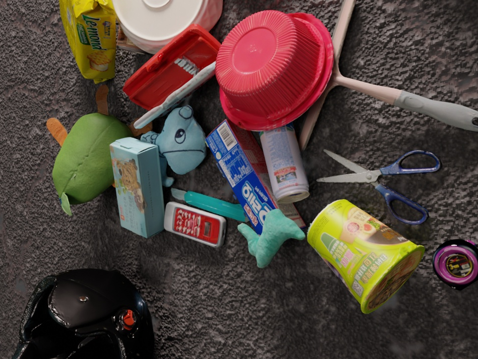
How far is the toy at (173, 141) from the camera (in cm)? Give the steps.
Opposite edges: (167, 115), (194, 169)
Real size ~ 10.7 cm
Apparent size = sqrt((194 - 167)**2 + (169 - 115)**2) = 60 px
Focal length ~ 460 px
Distance = focal length * real size / apparent size = 460 * 10.7 / 60 = 82.0 cm
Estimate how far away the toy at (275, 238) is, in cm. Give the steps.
Opposite edges: (248, 251), (296, 223)
Real size ~ 7.9 cm
Apparent size = sqrt((296 - 248)**2 + (251 - 223)**2) = 56 px
Distance = focal length * real size / apparent size = 460 * 7.9 / 56 = 64.9 cm
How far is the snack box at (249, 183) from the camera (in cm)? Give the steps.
Opposite edges: (243, 129), (300, 228)
Real size ~ 17.8 cm
Apparent size = sqrt((300 - 243)**2 + (228 - 129)**2) = 114 px
Distance = focal length * real size / apparent size = 460 * 17.8 / 114 = 71.8 cm
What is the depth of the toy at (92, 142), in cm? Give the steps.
Opposite edges: (55, 189), (151, 123)
Real size ~ 22.5 cm
Apparent size = sqrt((151 - 55)**2 + (189 - 123)**2) = 116 px
Distance = focal length * real size / apparent size = 460 * 22.5 / 116 = 89.2 cm
